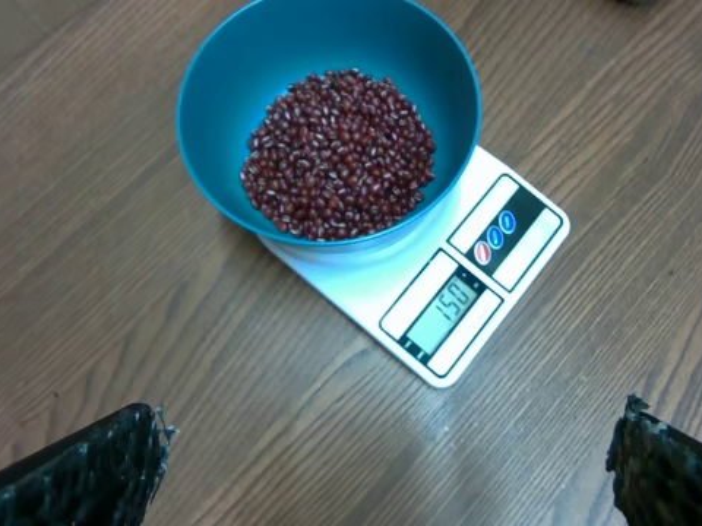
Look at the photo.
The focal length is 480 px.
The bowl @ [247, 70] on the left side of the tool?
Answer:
yes
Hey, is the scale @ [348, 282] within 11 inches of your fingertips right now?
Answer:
yes
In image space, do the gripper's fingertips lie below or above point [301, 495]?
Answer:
The gripper's fingertips appear above point [301, 495] in the image.
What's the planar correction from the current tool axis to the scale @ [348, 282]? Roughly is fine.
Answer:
Aligning the claw with the scale @ [348, 282] in gripper coordinates takes 0.03 meters to the left and 0.07 meters down.
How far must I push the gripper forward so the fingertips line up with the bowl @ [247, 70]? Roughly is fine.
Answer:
The remaining forward travel before the fingers are even with the bowl @ [247, 70] is 0.25 meters.
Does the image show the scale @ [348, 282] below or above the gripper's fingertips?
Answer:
The scale @ [348, 282] appears above the gripper's fingertips in the image.
